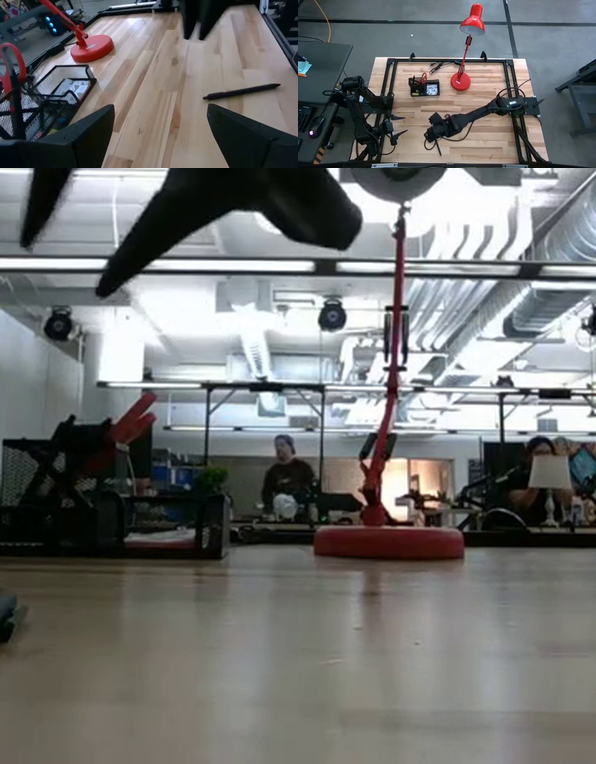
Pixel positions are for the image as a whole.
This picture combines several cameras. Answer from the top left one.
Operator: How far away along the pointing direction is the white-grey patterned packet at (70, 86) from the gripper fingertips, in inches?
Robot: 10.2 inches
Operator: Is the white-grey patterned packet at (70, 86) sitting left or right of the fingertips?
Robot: left
